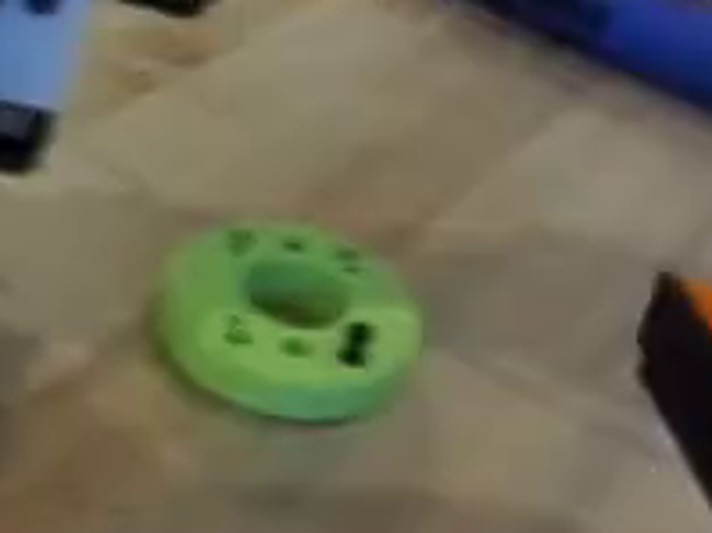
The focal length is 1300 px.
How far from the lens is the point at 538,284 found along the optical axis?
53.1cm

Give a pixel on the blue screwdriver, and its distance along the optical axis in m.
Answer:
[624,16], 0.683 m

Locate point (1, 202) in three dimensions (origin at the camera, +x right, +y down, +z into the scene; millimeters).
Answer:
(-132, -25, 480)

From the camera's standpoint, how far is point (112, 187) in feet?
1.67

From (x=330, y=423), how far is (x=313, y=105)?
0.21m

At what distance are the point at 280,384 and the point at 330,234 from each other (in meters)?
0.09

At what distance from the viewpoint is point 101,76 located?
577 millimetres

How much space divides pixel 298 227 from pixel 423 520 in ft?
0.40

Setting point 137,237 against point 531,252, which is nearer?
point 137,237

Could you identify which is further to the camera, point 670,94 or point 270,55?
point 670,94

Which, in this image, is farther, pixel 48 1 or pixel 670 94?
pixel 670 94

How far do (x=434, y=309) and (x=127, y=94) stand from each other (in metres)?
0.17

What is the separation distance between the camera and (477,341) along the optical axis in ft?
1.61

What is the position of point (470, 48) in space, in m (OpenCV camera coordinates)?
(0.055, -0.110, 0.688)

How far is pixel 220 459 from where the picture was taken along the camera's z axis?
1.330 feet

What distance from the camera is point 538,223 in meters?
0.57

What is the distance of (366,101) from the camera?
0.62 m

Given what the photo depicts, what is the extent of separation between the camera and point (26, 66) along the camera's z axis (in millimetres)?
268
